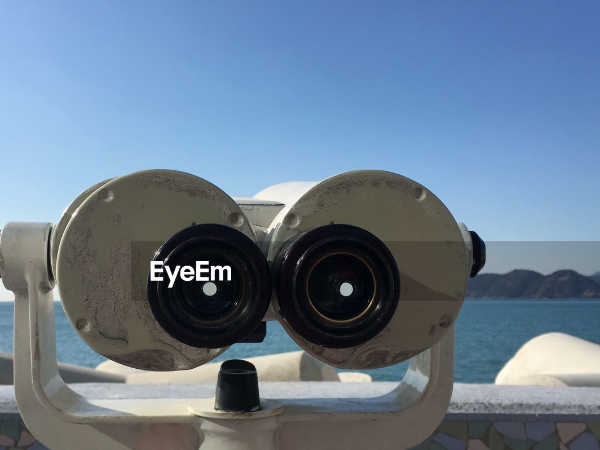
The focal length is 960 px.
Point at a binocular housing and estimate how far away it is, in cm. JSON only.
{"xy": [261, 267], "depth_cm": 47.9}
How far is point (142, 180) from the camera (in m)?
0.502
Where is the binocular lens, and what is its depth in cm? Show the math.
Position in the image: (337, 285)
Opposite edges: (308, 232), (366, 340)
Span in the image = sqrt((366 - 308)^2 + (340 - 232)^2) = 123 px
True span: about 6.1 cm
Distance from the camera = focal length * true span / span in the image = 960 * 6.1 / 123 = 47.6 cm
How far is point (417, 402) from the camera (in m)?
0.570
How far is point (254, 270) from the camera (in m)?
0.478
